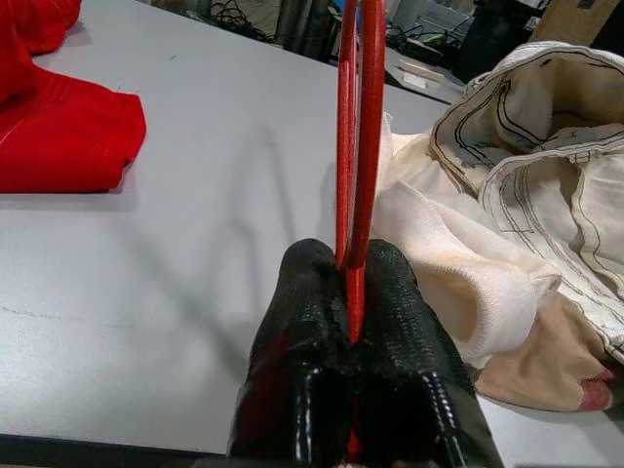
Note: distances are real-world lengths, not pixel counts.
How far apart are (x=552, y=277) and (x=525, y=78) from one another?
19.1 cm

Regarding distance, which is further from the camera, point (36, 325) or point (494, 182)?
point (494, 182)

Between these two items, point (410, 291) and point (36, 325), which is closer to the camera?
point (410, 291)

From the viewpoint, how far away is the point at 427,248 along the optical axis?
16.4 cm

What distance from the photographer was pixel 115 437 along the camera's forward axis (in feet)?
0.40

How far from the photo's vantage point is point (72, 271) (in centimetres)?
16.5

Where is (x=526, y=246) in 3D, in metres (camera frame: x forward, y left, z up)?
(0.259, -0.144, -0.009)

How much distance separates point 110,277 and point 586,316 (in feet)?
0.77

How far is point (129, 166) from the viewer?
0.24 meters

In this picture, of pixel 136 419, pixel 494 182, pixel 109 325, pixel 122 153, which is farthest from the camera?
pixel 494 182

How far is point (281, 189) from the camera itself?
27.3 cm

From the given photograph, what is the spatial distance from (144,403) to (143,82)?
1.003ft

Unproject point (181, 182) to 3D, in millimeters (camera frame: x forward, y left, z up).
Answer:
(242, 79, 30)

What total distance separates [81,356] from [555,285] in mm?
190

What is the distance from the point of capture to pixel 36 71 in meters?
0.26

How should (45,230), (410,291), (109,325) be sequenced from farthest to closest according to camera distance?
(45,230), (109,325), (410,291)

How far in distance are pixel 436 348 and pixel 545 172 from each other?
1.018ft

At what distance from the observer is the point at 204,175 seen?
257mm

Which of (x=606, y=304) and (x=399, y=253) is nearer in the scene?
(x=399, y=253)

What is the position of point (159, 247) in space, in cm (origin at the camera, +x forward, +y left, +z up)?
(19.3, 7.3, -0.8)

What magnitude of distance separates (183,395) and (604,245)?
0.31 m

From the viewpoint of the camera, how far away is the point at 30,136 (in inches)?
7.95

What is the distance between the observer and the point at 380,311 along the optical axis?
2.62 inches
